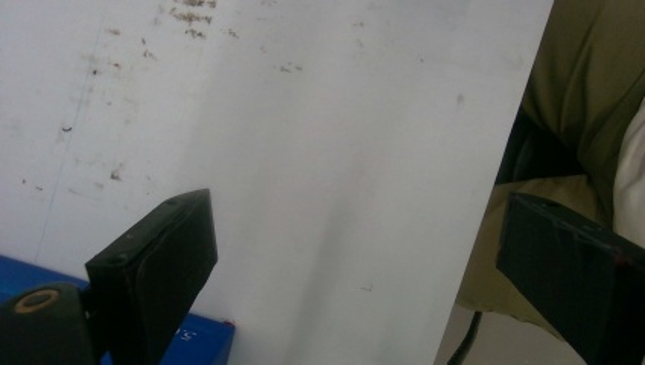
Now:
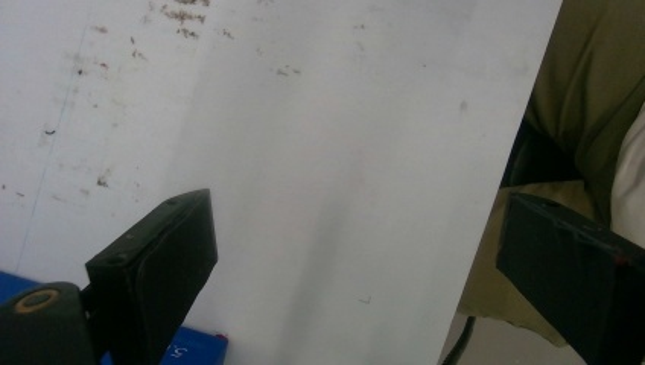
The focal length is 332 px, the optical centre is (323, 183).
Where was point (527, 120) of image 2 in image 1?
[528, 116]
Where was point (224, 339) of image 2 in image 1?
[231, 326]
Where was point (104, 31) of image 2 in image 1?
[117, 33]
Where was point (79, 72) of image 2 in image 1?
[94, 72]
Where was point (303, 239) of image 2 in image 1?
[306, 229]
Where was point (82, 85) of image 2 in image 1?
[97, 85]
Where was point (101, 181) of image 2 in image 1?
[114, 175]
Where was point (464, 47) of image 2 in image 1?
[460, 43]
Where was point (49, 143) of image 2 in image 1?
[66, 140]
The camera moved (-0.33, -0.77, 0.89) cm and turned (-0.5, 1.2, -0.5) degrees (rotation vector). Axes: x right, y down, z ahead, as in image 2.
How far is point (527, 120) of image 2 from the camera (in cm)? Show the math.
Same point in image 1: (528, 116)
Lens distortion: small
Without the rotation = (528, 116) rotated by (0.5, -1.2, 0.5) degrees = (519, 116)
Parallax in x = 519 - 527 = -8 px, too small to triangulate
Estimated depth ≈ 43.8 cm
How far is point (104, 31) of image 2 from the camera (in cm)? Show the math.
Same point in image 1: (117, 33)
Lens distortion: small
Without the rotation = (117, 33) rotated by (0.5, -1.2, 0.5) degrees = (108, 26)
Parallax in y = 26 - 31 = -5 px, too small to triangulate
Estimated depth ≈ 22.3 cm
